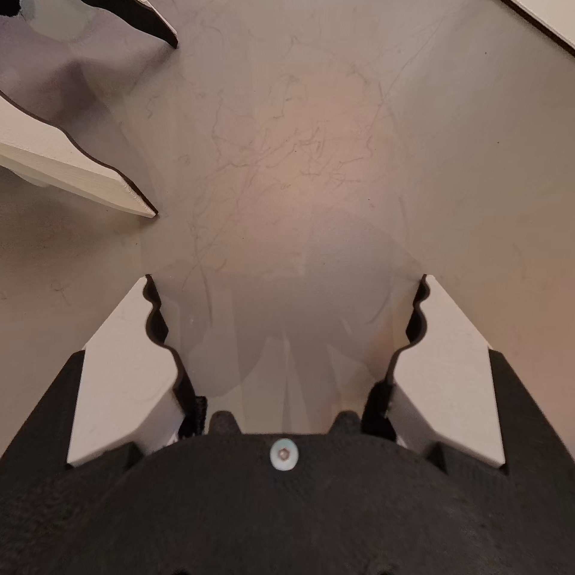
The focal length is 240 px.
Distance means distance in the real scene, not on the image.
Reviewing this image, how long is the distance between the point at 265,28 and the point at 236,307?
19.5 centimetres

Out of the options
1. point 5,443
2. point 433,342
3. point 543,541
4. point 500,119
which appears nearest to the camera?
point 543,541

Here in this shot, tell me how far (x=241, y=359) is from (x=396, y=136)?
0.556 feet

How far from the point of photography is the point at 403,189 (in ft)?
0.49

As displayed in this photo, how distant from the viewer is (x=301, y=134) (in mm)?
156

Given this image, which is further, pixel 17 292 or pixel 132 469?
pixel 17 292

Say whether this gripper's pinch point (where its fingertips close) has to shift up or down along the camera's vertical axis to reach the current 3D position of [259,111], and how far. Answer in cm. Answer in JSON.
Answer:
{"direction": "up", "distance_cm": 10.1}

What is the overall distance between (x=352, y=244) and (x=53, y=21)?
22.2cm

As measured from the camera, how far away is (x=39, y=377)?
5.25 inches

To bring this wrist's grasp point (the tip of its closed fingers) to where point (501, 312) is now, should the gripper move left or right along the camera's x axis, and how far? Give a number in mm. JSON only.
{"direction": "right", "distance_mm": 123}

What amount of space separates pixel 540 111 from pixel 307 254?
0.18 metres

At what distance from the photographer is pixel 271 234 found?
0.480 ft

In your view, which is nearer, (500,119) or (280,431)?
(280,431)

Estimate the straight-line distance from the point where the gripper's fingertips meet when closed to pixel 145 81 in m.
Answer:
0.16

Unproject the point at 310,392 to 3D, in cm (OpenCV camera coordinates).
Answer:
(1.3, 5.8, 13.3)

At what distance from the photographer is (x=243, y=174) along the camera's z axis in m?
0.15

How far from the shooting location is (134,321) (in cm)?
8.8

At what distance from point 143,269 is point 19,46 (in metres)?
0.18

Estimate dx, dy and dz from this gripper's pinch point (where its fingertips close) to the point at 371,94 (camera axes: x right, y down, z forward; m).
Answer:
(0.055, -0.113, 0.008)

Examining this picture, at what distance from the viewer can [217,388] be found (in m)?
0.13

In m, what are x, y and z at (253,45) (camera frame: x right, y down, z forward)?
(-0.023, -0.167, 0.166)

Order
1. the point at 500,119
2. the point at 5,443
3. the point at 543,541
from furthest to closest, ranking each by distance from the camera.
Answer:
the point at 500,119 → the point at 5,443 → the point at 543,541

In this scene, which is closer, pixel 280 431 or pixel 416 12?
pixel 280 431

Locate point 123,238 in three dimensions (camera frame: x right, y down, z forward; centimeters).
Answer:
(-9.9, -2.9, 14.6)

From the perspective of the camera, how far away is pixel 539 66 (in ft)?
0.53

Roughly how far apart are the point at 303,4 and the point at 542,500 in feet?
0.90

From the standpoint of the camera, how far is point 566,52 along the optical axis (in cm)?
16.4
